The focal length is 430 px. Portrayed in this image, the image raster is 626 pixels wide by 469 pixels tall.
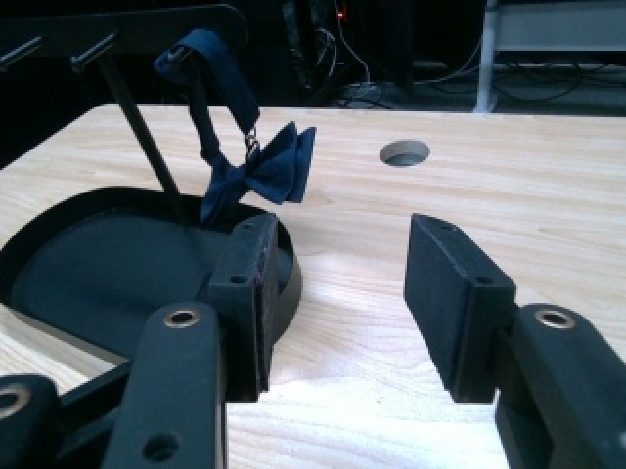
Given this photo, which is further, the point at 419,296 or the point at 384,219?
the point at 384,219

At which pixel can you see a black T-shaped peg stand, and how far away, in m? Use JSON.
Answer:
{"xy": [92, 30], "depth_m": 0.269}

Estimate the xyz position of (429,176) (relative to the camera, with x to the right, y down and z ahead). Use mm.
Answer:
(107, -53, 392)

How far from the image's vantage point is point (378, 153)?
43.6cm

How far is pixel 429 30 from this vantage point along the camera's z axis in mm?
1866

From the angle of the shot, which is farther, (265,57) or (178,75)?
(265,57)

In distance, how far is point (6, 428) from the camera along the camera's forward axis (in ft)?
0.163

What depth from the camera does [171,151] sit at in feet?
1.750

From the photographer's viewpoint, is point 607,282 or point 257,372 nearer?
point 257,372

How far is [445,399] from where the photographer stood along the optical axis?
0.241 meters

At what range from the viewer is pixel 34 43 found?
0.914ft

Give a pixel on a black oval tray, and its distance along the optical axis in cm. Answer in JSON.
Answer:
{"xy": [92, 264], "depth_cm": 39.0}

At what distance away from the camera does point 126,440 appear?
47 mm

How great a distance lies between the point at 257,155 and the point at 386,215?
0.135 m

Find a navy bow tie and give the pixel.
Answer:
(261, 170)

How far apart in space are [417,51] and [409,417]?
2.019m

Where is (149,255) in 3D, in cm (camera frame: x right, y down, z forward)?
(-14.7, 1.8, 38.2)

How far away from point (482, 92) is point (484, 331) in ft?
5.405

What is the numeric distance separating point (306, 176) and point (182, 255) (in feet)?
0.537

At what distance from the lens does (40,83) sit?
3.620 ft
